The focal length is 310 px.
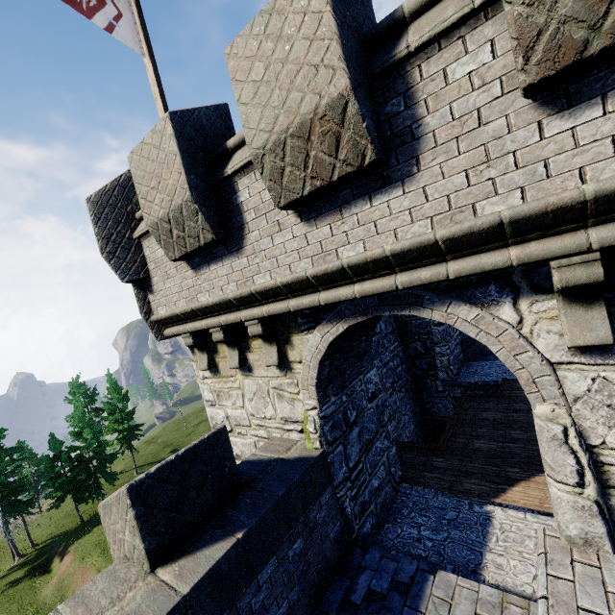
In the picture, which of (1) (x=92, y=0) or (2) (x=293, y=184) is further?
(1) (x=92, y=0)

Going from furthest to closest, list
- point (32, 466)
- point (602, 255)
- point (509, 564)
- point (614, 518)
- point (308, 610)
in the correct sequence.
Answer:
point (32, 466) → point (509, 564) → point (308, 610) → point (614, 518) → point (602, 255)

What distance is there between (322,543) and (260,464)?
1412 millimetres

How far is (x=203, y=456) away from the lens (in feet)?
13.0

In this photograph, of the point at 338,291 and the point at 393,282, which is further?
the point at 338,291

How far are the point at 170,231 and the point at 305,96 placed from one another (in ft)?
9.74

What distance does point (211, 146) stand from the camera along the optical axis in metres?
4.67

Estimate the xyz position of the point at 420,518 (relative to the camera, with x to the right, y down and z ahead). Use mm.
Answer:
(2117, 3955, 5766)

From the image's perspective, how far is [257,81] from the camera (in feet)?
10.6

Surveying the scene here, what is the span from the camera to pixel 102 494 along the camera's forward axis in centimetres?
2908

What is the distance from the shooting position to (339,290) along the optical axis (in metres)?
3.87

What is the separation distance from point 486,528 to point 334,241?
5520 millimetres

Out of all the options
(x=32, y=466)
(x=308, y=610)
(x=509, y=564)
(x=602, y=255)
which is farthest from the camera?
(x=32, y=466)

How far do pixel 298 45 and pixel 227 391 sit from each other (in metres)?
5.66

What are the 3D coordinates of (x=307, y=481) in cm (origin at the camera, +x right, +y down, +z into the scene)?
(1, 254, 448)

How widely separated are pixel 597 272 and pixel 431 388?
10480 mm

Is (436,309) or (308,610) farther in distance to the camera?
(308,610)

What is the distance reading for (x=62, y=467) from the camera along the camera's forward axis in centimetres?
2723

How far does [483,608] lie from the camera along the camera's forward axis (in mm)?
3688

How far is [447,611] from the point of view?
3.75 metres

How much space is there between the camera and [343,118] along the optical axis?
2.87 m

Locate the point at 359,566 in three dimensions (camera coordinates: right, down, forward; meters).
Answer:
(0.79, 3.91, 4.64)

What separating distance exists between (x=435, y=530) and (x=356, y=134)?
638cm
